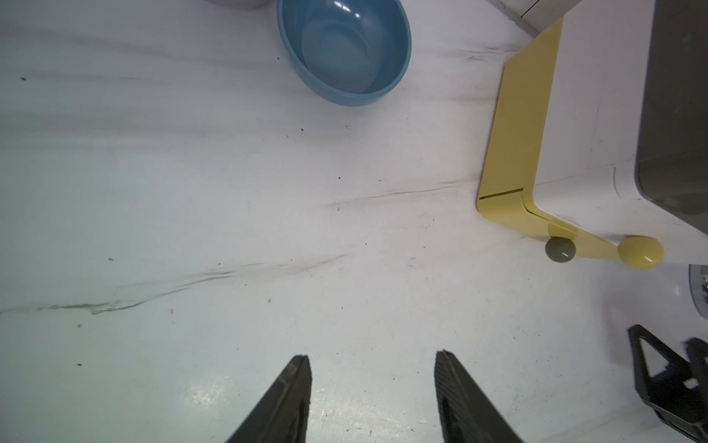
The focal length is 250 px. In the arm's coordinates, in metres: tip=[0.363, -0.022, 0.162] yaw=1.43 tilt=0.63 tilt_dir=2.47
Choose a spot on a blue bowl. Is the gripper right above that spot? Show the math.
Blue bowl: at (344, 49)
Spot straight below the gripper: (311, 290)
Error right in the image ≈ 0.028 m
Error up in the image ≈ 0.215 m
Image right, in the arm's axes = (cos(yaw), sin(yaw)) = (cos(1.43), sin(1.43)) = (0.140, 0.990)
Image up, in the arm's axes = (-sin(yaw), cos(yaw)) = (-0.990, 0.140)
Move = error right × image right + error up × image up = 0.028 × (0.140, 0.990) + 0.215 × (-0.990, 0.140) = (-0.209, 0.058) m
New position = tip + move = (0.363, -0.022) + (-0.209, 0.058) = (0.154, 0.036) m
Distance to move = √((-0.209)² + 0.058²) = 0.217 m
Lined up (within 0.02 m)? 0.217 ≥ 0.02, so no
